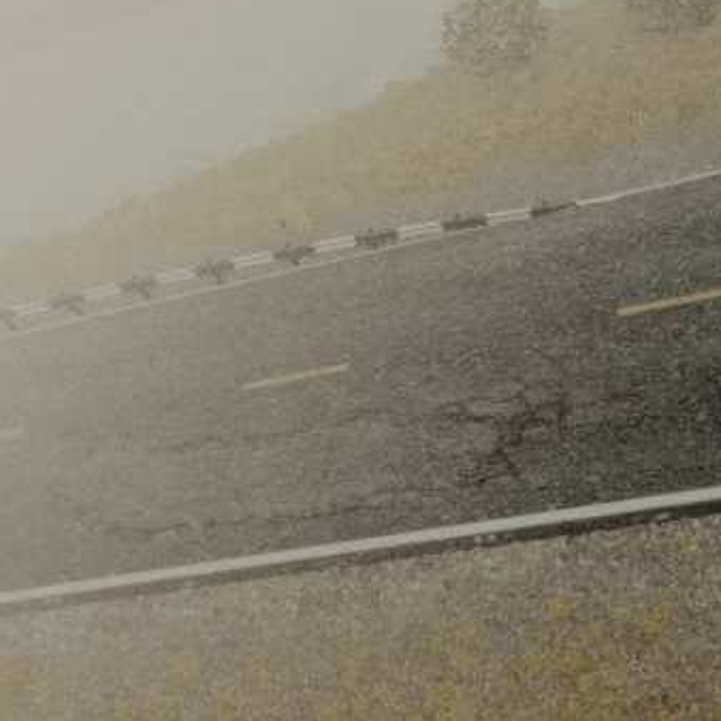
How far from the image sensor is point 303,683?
10.1m

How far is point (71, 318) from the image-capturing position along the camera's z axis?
18.6 meters

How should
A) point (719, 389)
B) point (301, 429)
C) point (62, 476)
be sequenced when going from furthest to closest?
point (62, 476) → point (301, 429) → point (719, 389)

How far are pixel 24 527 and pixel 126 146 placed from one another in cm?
1814

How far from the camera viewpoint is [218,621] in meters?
11.3

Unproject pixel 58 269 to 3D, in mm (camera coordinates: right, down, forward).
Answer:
(-8344, -2683, 20129)

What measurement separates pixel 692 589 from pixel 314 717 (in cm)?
523

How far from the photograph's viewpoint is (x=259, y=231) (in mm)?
17691

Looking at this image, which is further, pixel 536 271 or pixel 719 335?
pixel 536 271

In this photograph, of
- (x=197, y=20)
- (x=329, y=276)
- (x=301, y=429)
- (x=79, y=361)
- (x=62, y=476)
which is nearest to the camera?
(x=301, y=429)

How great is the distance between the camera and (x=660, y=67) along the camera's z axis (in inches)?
658

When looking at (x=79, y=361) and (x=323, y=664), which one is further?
(x=79, y=361)

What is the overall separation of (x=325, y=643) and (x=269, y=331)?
675 cm

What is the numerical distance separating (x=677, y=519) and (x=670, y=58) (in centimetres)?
1334

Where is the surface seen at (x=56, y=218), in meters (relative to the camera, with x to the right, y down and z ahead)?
(-10.35, -5.06, 24.56)

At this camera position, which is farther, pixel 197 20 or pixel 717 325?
pixel 197 20

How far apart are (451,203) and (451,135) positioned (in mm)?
3559

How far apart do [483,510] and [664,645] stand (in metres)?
3.00

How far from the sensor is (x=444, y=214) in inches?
633

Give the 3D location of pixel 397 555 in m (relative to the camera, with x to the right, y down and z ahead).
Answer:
(0.63, 2.87, 10.70)

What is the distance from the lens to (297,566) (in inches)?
442

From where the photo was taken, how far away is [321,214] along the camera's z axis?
1804 cm
